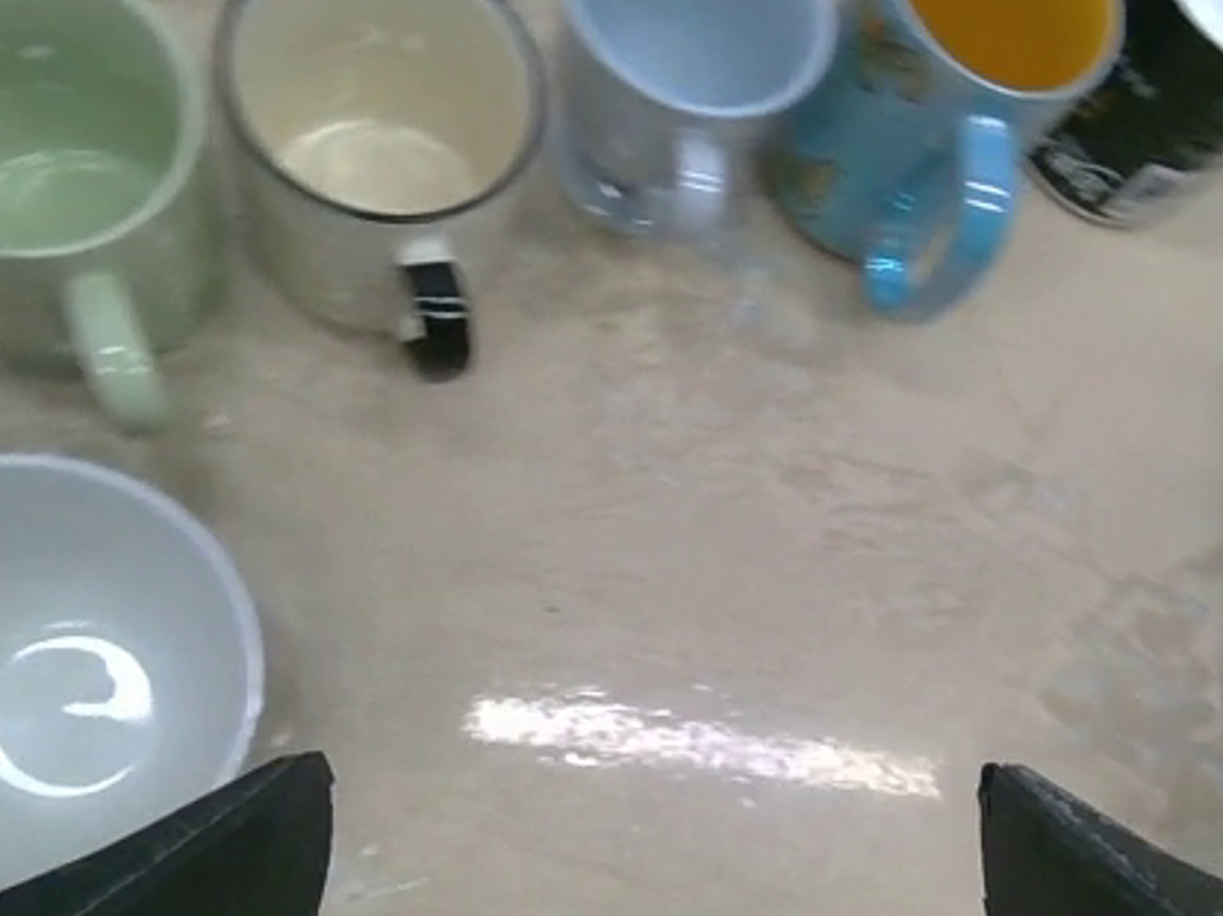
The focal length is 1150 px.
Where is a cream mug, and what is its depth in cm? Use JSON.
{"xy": [378, 72], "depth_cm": 36.0}
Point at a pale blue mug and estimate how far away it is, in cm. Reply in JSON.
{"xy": [894, 160], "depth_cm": 38.5}
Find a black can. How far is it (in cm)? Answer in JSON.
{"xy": [1189, 92], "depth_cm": 41.6}
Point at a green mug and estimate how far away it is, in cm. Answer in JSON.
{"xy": [4, 101], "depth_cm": 31.4}
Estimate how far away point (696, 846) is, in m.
0.39
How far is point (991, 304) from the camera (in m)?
0.47
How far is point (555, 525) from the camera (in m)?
0.40
